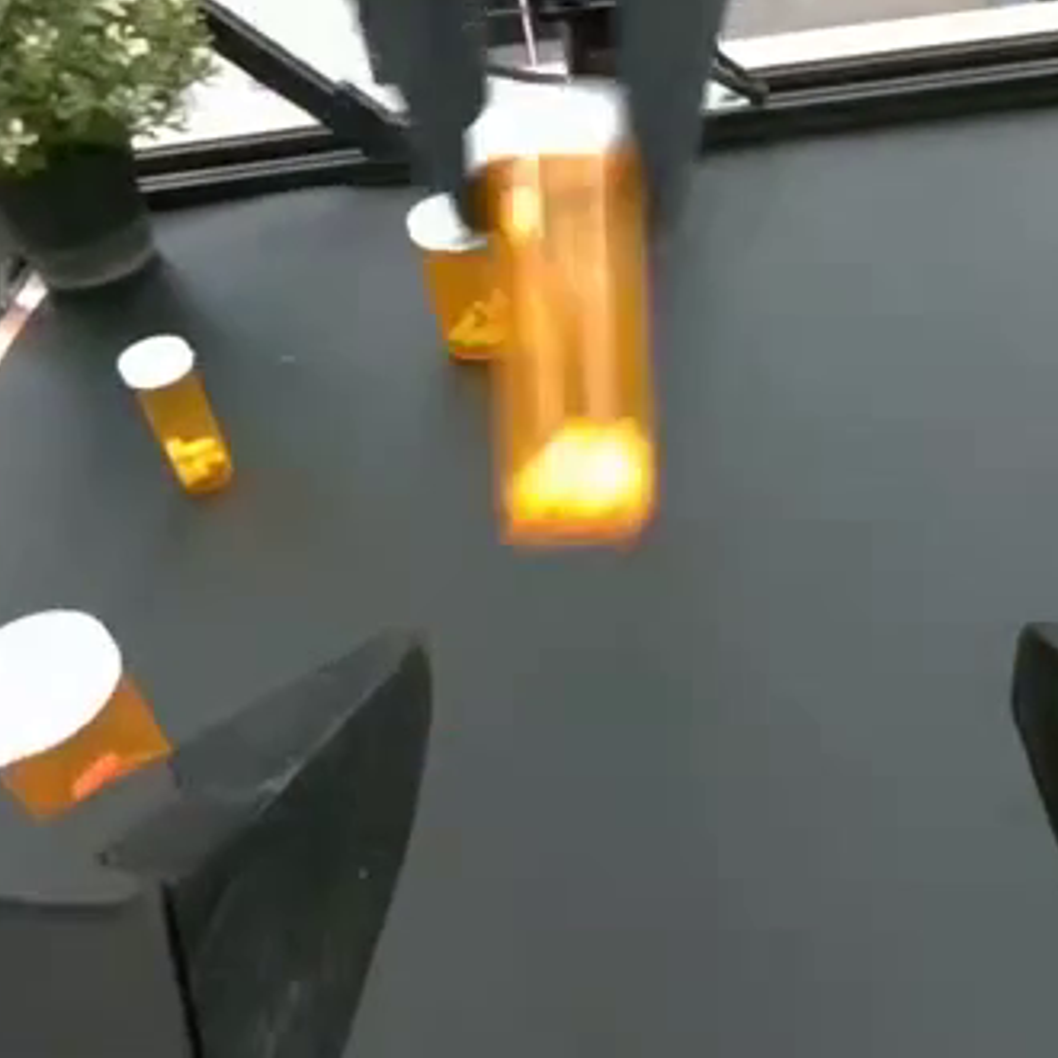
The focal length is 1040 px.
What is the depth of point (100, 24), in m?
0.478
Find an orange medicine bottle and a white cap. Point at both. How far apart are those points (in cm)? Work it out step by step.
Orange medicine bottle: pixel (556, 149), depth: about 14.7 cm
White cap: pixel (27, 687), depth: about 27.6 cm
Difference across the image: about 18.1 cm
Depth difference = 27.6 - 14.7 = 12.9 cm
Total distance = sqrt(difference across the image^2 + depth difference^2) = sqrt(18.1^2 + 12.9^2) = 22.2 cm
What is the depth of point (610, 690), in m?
0.338
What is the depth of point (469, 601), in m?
0.376
